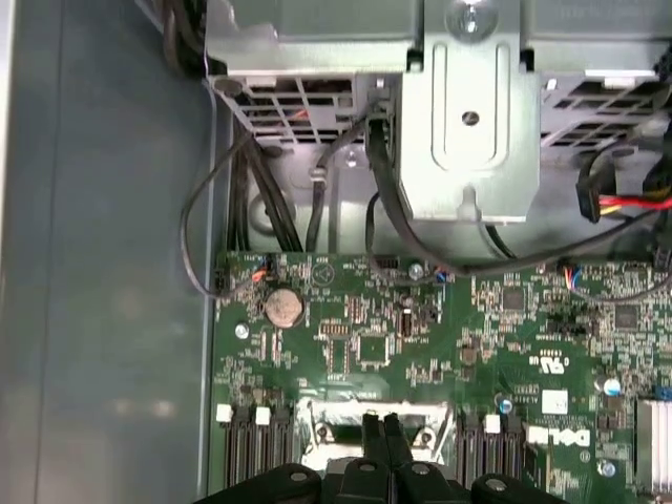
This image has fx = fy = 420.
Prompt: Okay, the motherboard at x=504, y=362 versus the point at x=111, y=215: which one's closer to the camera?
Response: the point at x=111, y=215

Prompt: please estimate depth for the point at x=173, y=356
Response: 19.3 cm

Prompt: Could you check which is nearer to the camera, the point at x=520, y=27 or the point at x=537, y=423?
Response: the point at x=520, y=27

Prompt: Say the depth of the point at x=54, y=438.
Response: 11.5 cm

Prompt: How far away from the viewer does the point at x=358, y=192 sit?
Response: 24.3 cm

